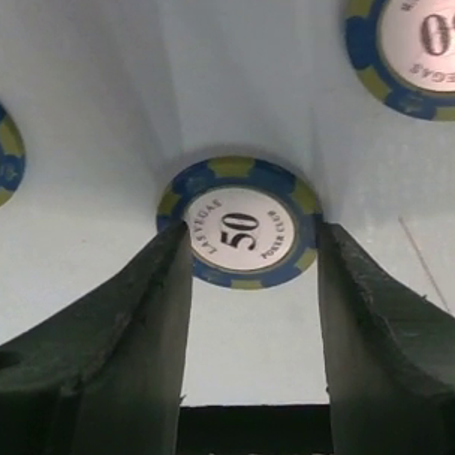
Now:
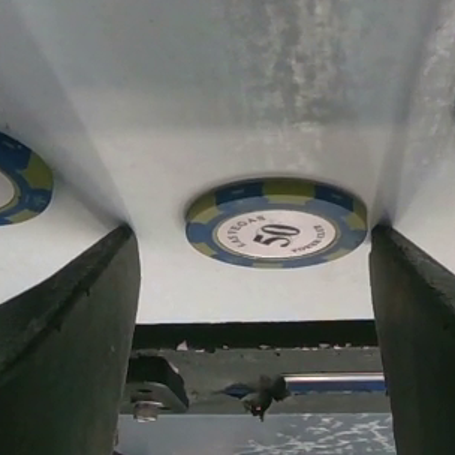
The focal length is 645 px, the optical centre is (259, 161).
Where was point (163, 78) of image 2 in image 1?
[102, 17]
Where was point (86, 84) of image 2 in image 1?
[45, 27]
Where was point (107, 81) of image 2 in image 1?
[60, 23]
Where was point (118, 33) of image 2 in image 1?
out of view
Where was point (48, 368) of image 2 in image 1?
on the gripper
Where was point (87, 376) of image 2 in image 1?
on the gripper
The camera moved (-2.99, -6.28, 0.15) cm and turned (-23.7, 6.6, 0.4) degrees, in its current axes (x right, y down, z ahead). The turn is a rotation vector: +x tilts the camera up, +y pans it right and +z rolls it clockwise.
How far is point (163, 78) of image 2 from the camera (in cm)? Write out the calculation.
Match in image 1: (102, 17)
Lens distortion: small
With the camera's turn undone = (102, 17) rotated by (23.7, -6.6, -0.4) degrees = (-27, -325)
Shift in y = -325 - 78 = -403 px
Pixels from centre = -325 - 161 = -486 px
Depth = (focal length · move down - pixels from centre · move ahead) / shift = (645 · (-6.28) - (-486) · 0.15) / (-403) = (-4050.6 - (-72.9)) / (-403) = -3977.7 / (-403) = 9.9 cm
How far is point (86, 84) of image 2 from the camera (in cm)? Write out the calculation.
Match in image 1: (45, 27)
Lens distortion: small
With the camera's turn undone = (45, 27) rotated by (23.7, -6.6, -0.4) degrees = (-100, -314)
Shift in y = -314 - 84 = -398 px
Pixels from centre = -314 - 161 = -475 px
Depth = (focal length · move down - pixels from centre · move ahead) / shift = (645 · (-6.28) - (-475) · 0.15) / (-398) = (-4050.6 - (-71.25)) / (-398) = -3979.35 / (-398) = 10.0 cm
